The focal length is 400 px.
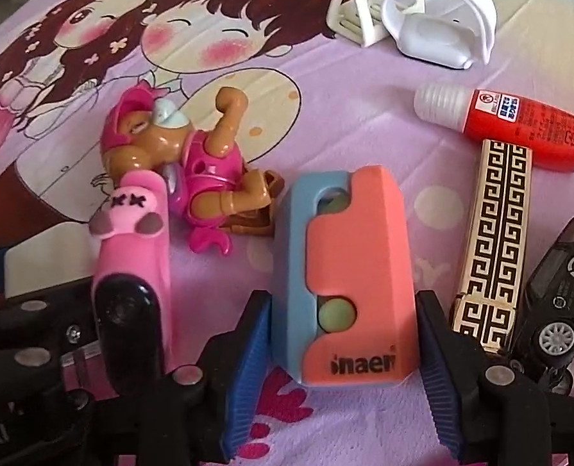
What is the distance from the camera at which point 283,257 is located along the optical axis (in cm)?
11.8

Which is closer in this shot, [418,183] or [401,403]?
[401,403]

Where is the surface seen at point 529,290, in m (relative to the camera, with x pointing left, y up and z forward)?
(-0.071, -0.019, 0.101)

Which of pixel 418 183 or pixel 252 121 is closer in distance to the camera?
pixel 418 183

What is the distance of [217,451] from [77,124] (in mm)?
188

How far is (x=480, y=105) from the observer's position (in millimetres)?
135

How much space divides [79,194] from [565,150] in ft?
0.683

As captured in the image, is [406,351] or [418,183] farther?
[418,183]

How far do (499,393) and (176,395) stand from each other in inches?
2.60

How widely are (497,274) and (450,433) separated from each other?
5.9cm

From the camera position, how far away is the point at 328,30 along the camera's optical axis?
191mm

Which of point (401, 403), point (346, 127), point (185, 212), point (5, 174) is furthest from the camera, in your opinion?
point (5, 174)

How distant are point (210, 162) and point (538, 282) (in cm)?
11.3

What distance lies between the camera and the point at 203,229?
13.3 cm

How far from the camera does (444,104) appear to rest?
14.3 cm

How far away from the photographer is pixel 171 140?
5.39 inches

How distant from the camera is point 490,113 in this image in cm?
13.3

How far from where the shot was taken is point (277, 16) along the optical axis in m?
0.204

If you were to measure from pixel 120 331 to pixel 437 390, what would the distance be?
0.252 feet

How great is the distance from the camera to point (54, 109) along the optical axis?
0.202 m

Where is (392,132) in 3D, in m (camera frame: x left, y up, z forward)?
(-0.043, 0.041, 0.154)

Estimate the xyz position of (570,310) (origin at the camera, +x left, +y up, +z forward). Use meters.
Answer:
(-0.075, -0.023, 0.085)

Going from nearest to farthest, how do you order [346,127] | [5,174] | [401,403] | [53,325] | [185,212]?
[53,325] → [401,403] → [185,212] → [346,127] → [5,174]
